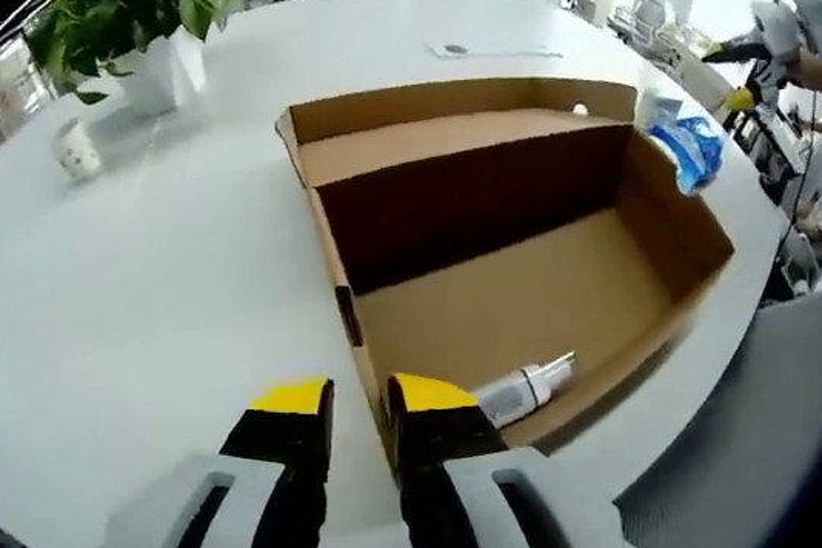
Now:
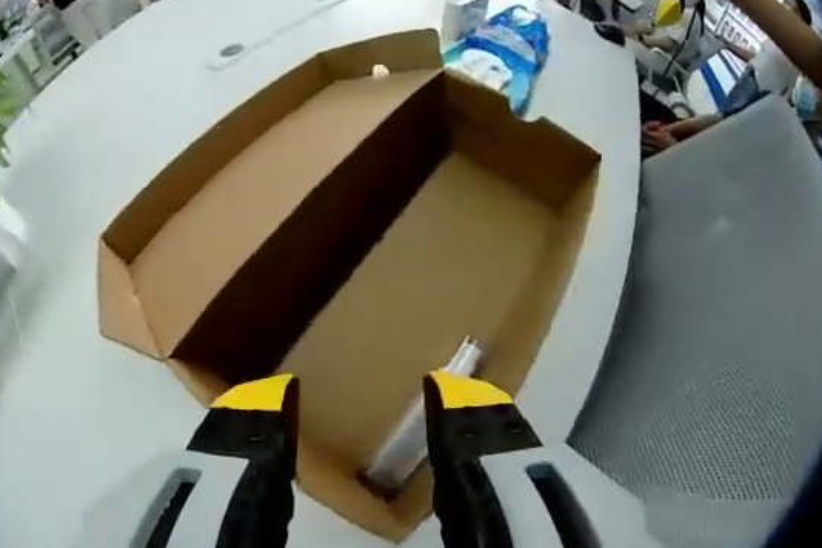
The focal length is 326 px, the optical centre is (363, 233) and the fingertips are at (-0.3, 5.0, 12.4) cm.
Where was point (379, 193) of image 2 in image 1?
[540, 199]
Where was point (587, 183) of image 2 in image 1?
[712, 275]
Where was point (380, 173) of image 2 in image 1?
[551, 179]
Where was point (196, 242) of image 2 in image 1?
[367, 149]
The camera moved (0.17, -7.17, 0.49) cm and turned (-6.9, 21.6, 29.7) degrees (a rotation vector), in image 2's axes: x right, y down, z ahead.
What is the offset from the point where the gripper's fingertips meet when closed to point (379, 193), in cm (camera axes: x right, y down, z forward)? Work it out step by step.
Match in image 1: (540, 199)
Lens distortion: too large to triangulate
Depth ≈ 25.6 cm
Right of the camera = (x - centre x) · depth / focal length = (379 - 363) · 25.6 / 326 = 1.3 cm
Down from the camera = (y - centre y) · depth / focal length = (193 - 233) · 25.6 / 326 = -3.1 cm
Offset = (right, down, depth) - fingertips = (1.3, -3.1, 25.6) - (-0.3, 5.0, 12.4) = (1.6, -8.1, 13.2) cm
Between the fingers? no
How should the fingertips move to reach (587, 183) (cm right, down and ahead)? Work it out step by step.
Match in image 1: (712, 275)
Lens distortion: too large to triangulate
Depth ≈ 21.5 cm
Right of the camera ≈ 18.0 cm
Down from the camera ≈ -4.0 cm
Offset = (right, down, depth) - fingertips = (18.0, -4.0, 21.5) - (-0.3, 5.0, 12.4) = (18.3, -9.0, 9.1) cm
Between the fingers? no
